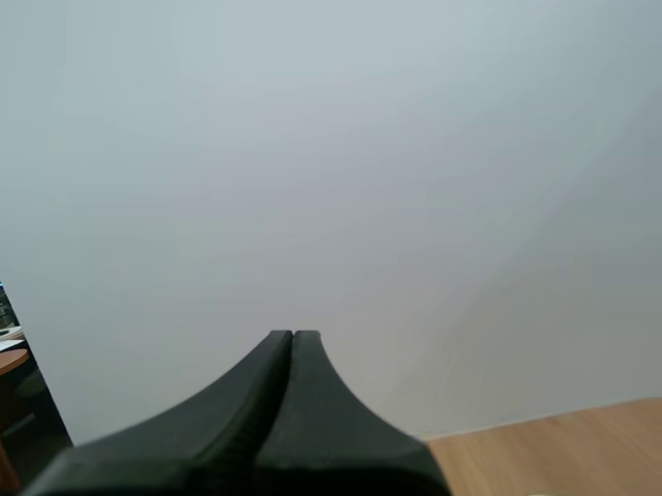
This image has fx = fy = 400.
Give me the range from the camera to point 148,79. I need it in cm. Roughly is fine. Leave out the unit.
45
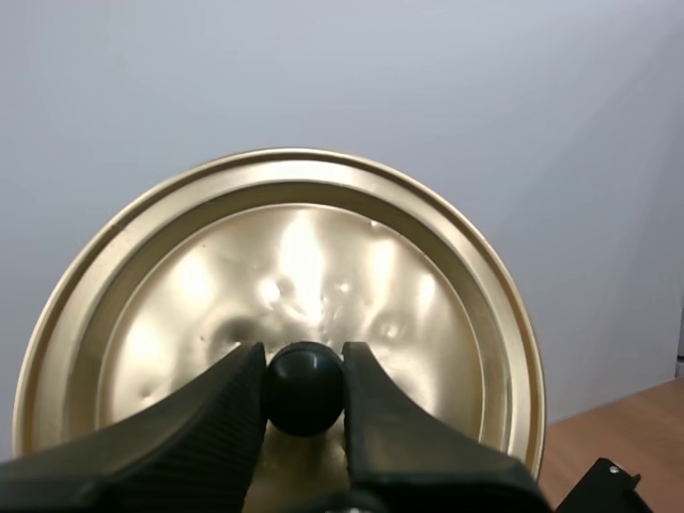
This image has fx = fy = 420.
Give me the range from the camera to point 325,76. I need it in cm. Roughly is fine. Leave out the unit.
41
